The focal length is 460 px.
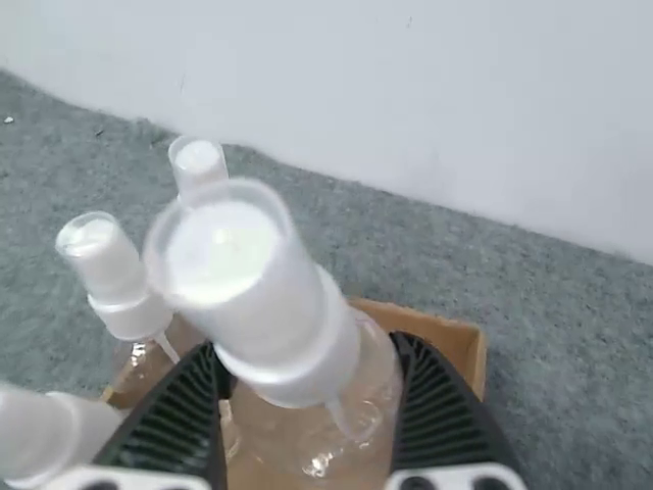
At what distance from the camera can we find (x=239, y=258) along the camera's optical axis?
0.256 ft

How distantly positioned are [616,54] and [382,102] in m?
0.142

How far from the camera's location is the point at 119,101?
1.468 ft

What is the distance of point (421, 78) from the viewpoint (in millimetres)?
302

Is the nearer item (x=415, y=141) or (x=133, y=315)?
(x=133, y=315)

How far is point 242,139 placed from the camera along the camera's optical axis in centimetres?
41.1

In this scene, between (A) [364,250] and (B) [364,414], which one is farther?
(A) [364,250]

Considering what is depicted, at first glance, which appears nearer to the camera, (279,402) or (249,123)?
(279,402)

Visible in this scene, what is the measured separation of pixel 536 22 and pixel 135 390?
0.278 metres

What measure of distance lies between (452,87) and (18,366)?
315 millimetres

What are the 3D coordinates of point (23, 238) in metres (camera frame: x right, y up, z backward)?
(-0.236, 0.006, -0.348)

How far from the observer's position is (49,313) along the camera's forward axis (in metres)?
0.298

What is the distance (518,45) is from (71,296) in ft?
1.050

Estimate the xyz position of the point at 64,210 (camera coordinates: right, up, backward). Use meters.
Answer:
(-0.216, 0.028, -0.368)

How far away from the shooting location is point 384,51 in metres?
0.301

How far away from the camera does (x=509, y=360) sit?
269 millimetres

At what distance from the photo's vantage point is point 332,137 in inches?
14.45

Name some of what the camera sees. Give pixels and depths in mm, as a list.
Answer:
- capped bottle [255, 277]: 76 mm
